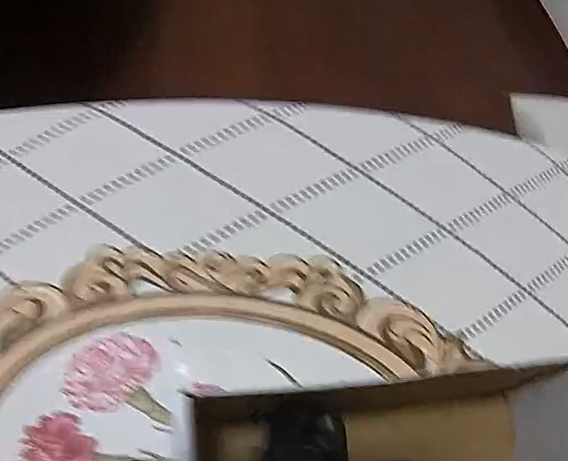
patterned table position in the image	259,177
